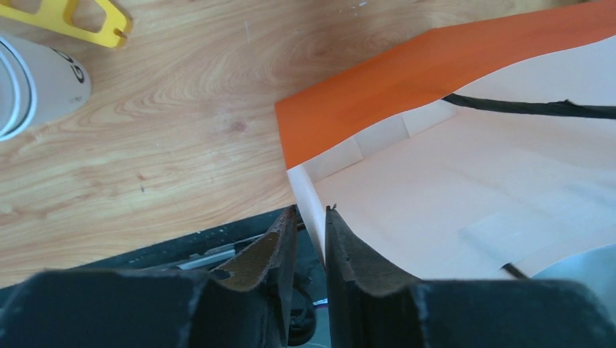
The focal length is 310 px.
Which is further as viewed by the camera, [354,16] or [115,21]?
[354,16]

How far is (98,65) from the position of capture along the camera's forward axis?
1.088 ft

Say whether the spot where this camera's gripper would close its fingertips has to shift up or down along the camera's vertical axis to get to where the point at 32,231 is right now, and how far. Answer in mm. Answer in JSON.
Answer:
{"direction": "down", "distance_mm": 48}

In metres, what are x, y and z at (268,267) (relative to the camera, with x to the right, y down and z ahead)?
(-0.011, 0.023, 0.080)

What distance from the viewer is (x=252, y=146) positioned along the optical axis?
1.250 ft

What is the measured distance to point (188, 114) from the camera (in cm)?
35.9

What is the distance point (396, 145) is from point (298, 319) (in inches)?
10.31

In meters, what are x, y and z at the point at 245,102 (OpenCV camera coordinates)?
(-0.080, -0.087, 0.365)

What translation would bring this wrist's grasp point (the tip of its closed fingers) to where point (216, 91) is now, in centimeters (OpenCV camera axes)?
(-10.9, -11.5, 20.7)

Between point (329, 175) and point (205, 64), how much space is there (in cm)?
19.1

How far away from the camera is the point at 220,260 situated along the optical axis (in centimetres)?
41.8

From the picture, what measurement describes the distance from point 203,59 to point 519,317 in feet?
1.22

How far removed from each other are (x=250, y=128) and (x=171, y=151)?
0.320 feet

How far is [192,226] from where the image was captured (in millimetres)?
399

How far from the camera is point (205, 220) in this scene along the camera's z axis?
1.311 ft

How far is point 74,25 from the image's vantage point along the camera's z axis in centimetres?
31.6

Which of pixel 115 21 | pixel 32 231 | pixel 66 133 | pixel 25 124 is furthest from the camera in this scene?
pixel 32 231

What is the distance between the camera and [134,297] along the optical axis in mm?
32

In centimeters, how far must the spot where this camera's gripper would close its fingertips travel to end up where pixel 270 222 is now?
28.6

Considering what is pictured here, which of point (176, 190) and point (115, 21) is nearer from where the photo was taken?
point (115, 21)

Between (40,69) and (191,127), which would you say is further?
(191,127)

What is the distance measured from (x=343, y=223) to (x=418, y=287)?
0.09m

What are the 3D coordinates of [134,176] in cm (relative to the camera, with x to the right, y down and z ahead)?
(-21.3, -0.1, 37.1)

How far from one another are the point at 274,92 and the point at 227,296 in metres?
0.35

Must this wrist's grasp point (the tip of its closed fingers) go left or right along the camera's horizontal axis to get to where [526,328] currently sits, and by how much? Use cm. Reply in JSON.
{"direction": "right", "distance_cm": 2.3}

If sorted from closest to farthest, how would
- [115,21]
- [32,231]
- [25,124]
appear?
[25,124] → [115,21] → [32,231]

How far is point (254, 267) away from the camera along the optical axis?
0.258 feet
